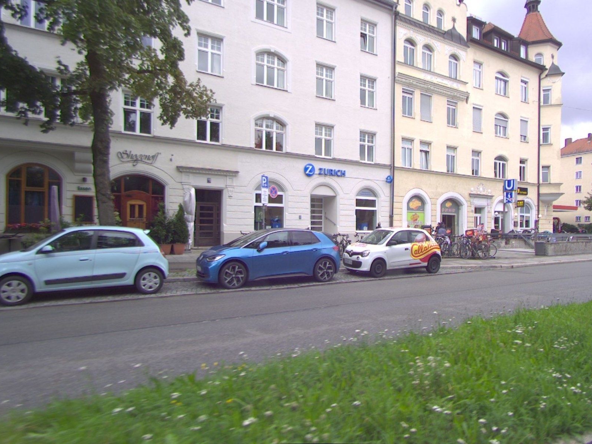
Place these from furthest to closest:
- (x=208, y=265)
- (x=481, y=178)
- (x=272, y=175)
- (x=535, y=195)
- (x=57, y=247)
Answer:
(x=535, y=195)
(x=481, y=178)
(x=272, y=175)
(x=208, y=265)
(x=57, y=247)

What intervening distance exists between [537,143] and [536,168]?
7.11ft

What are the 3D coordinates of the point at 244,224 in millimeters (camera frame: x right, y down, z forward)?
(-2765, 125, 20043)

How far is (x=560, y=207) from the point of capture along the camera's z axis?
69553 mm

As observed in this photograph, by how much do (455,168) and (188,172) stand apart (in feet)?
65.7

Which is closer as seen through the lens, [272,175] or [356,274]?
[356,274]

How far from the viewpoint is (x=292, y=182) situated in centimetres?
2137

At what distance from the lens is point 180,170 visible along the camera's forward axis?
1859cm

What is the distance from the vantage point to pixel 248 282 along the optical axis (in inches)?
405

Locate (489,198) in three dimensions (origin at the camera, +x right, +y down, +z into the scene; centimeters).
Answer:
(1621, -188, 2956)

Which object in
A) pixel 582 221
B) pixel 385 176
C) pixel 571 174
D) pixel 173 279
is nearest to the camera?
pixel 173 279

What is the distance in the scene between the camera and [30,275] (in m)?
7.81

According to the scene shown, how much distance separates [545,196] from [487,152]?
8.45 metres

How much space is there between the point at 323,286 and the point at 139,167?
40.3 ft

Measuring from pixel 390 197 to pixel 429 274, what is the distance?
519 inches

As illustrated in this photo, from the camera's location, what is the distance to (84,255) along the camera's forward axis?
27.0ft

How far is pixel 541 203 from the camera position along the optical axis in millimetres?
33123

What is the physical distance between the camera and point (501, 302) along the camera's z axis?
689 cm

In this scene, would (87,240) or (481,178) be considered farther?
(481,178)

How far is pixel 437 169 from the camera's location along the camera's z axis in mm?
26546

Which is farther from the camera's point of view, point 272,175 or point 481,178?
point 481,178

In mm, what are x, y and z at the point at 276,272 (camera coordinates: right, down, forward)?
(-517, 1355, 10117)

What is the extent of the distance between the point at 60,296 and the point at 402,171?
71.2ft
